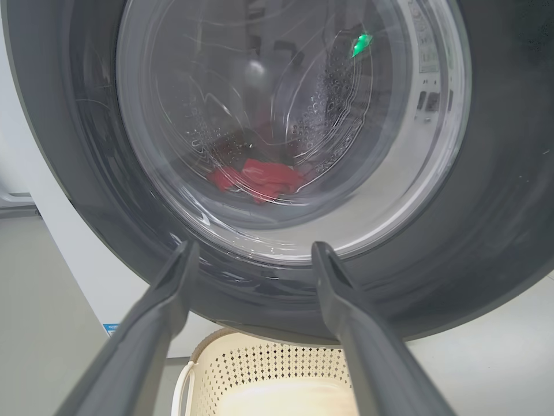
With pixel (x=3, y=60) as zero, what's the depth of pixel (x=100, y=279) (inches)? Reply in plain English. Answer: Pixel (x=100, y=279) is 5.9 in farther back.
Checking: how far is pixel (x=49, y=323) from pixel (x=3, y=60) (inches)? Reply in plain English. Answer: Just about 18.7 in.
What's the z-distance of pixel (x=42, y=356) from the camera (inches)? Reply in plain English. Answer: Somewhere near 17.4 in.
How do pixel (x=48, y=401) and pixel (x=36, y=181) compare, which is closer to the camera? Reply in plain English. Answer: Pixel (x=36, y=181) is the nearer one.
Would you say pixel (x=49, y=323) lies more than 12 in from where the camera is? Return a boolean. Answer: true
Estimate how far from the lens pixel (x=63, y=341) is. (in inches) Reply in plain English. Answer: It's roughly 18.5 in from the lens.
